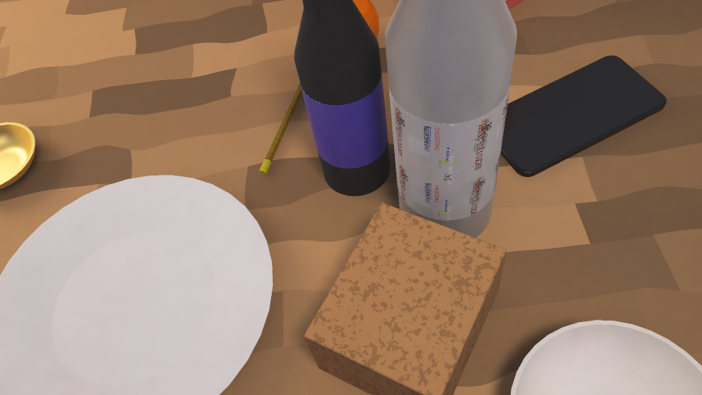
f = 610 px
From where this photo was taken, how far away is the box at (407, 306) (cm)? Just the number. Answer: 39.6
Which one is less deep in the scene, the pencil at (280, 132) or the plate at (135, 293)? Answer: plate
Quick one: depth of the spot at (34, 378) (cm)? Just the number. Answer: 45.6
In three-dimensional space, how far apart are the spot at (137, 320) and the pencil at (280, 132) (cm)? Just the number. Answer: 20.7
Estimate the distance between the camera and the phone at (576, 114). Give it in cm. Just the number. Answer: 53.9
